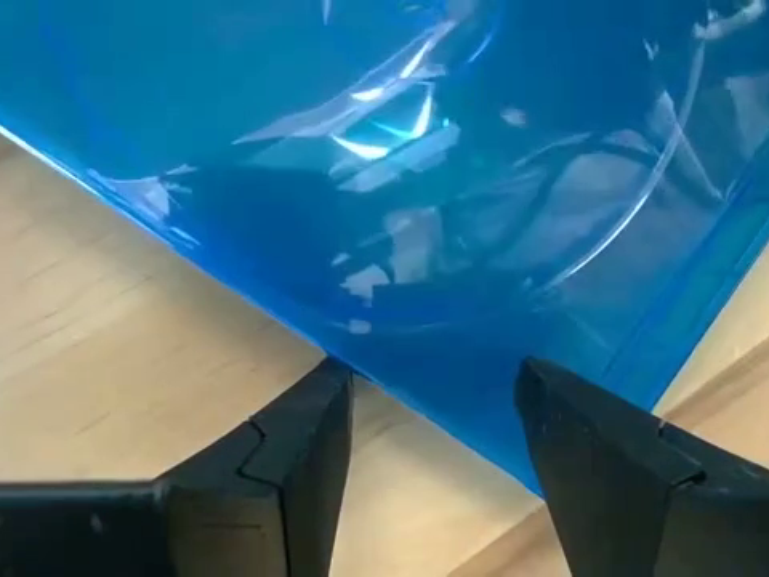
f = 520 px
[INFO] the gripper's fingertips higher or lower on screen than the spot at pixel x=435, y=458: higher
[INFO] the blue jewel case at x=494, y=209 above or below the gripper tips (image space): above
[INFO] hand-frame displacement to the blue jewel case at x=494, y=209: right by 1.2 centimetres, then up by 3.2 centimetres, then forward by 2.7 centimetres
